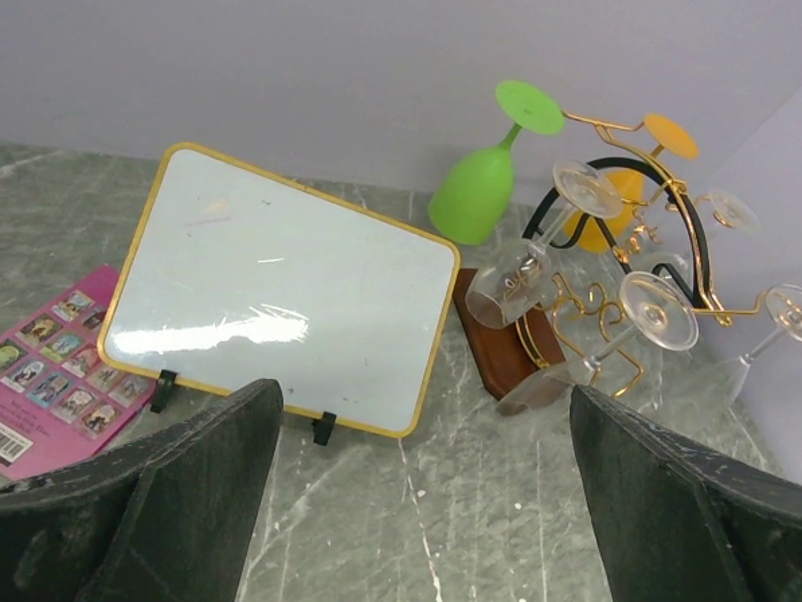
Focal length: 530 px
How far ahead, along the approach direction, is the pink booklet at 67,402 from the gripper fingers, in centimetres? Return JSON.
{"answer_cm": 15.0}
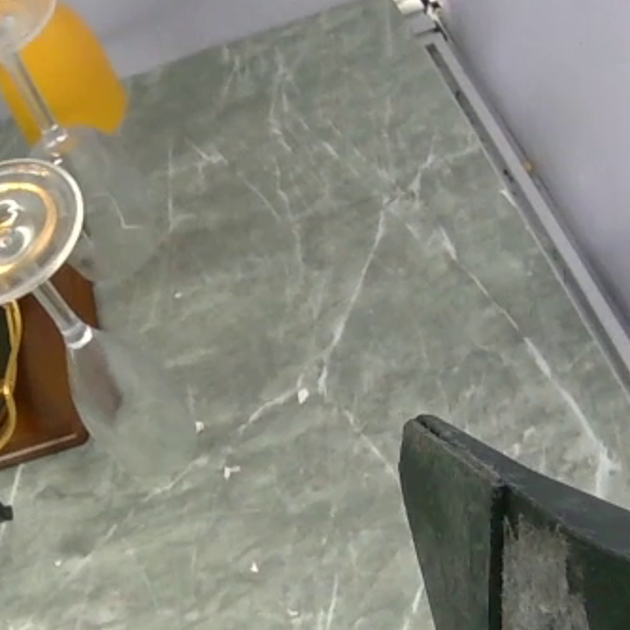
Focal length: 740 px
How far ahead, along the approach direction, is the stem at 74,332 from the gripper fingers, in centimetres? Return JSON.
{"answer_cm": 13.8}
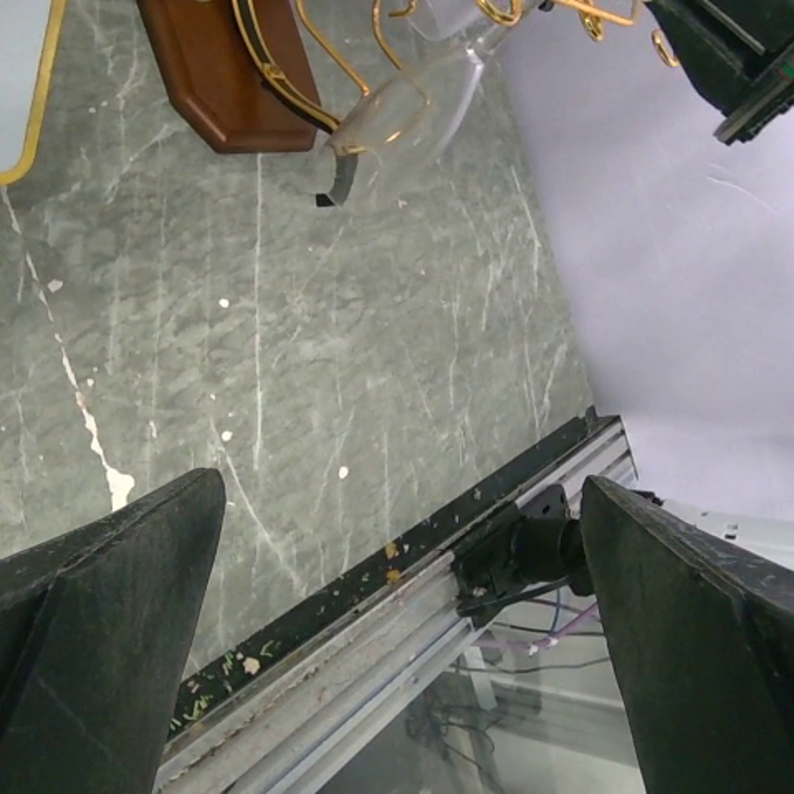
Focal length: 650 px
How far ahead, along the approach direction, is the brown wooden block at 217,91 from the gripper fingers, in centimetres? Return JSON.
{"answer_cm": 38.1}
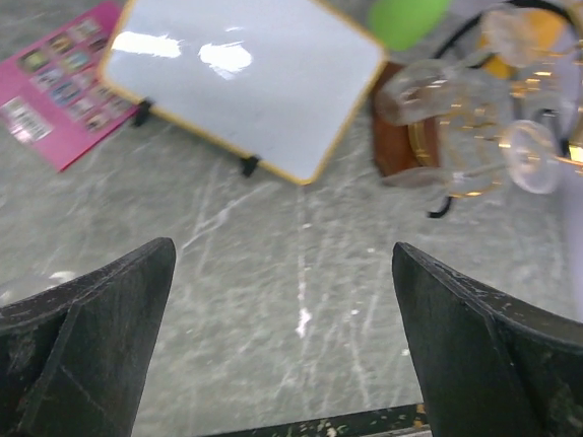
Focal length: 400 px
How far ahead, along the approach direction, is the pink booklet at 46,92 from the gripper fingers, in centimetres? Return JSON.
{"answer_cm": 30.0}
